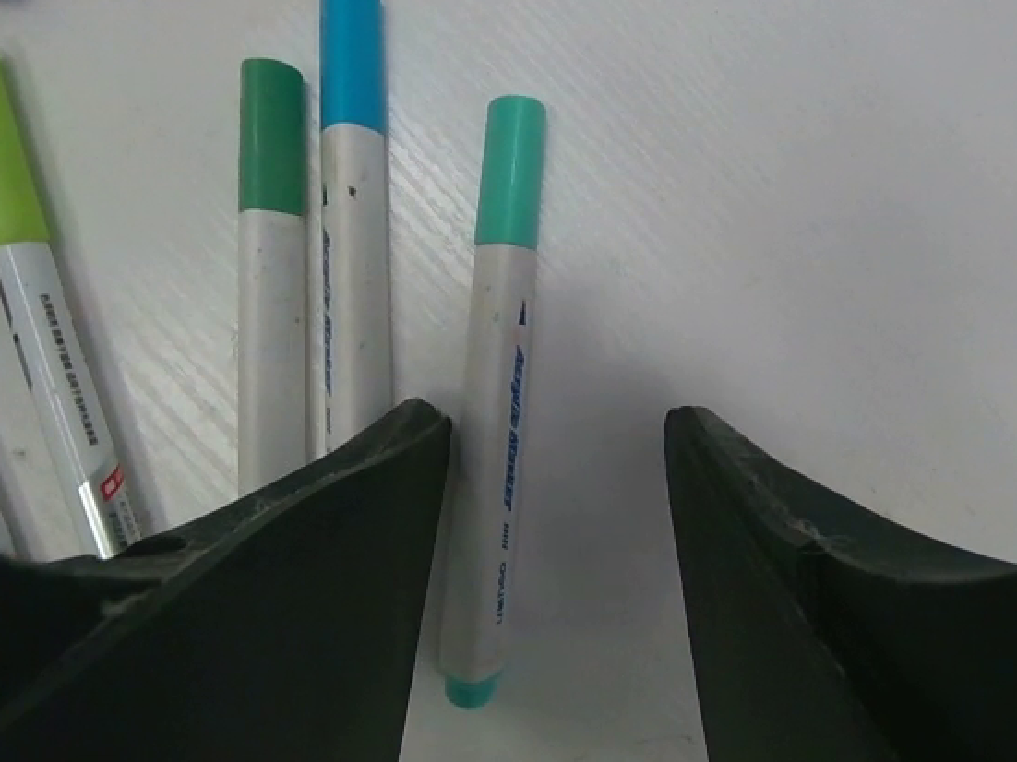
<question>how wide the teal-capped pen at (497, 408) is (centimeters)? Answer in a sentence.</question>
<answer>I'd say 1.3 cm.</answer>
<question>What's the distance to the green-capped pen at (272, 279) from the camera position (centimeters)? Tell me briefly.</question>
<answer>Somewhere near 14.3 cm.</answer>
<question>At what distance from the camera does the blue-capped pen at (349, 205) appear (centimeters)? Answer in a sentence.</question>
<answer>The blue-capped pen at (349, 205) sits about 14.4 cm away.</answer>
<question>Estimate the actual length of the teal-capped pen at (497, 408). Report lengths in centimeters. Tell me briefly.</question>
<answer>close to 12.4 cm</answer>
